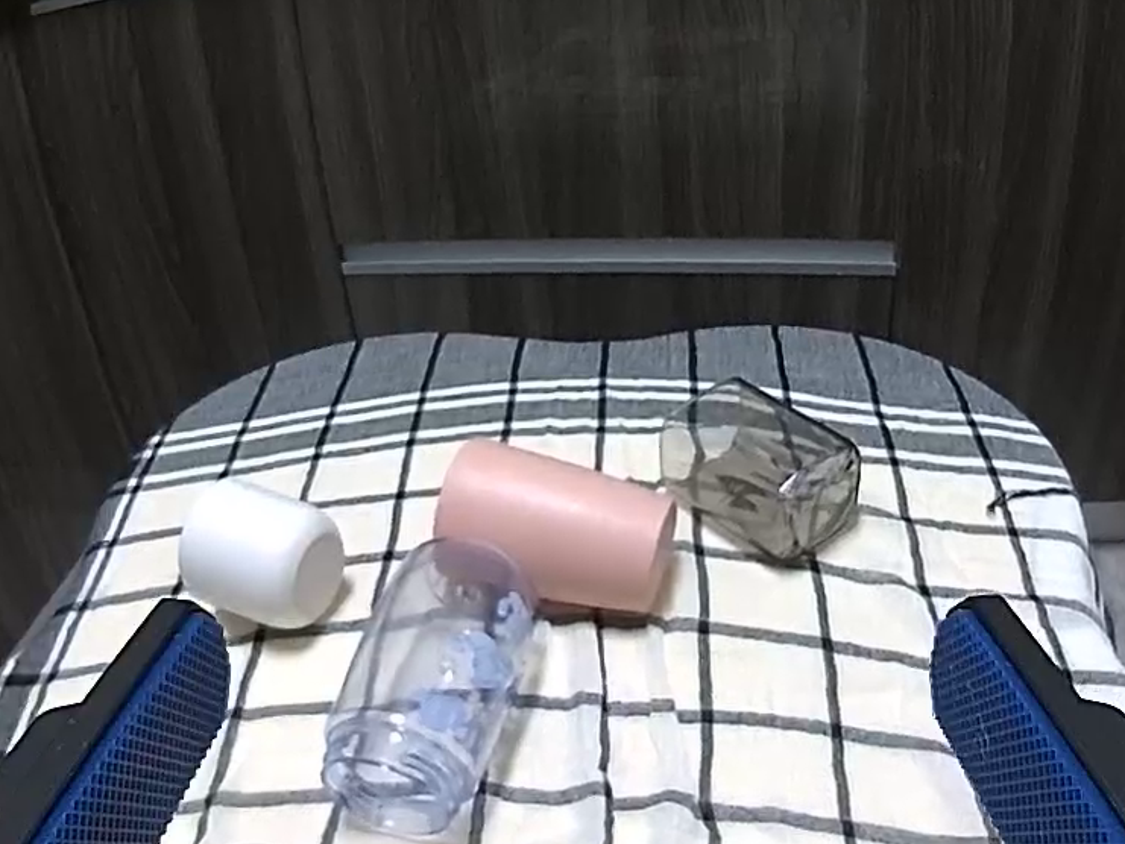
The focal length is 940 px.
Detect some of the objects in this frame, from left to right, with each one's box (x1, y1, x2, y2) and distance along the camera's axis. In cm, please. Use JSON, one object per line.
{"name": "white cup", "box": [179, 478, 346, 628], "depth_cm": 42.3}
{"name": "clear plastic bottle", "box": [322, 539, 536, 836], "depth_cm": 34.1}
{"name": "pink cup", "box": [434, 442, 676, 615], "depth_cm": 42.6}
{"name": "gray glass cup", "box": [660, 379, 859, 565], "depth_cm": 46.1}

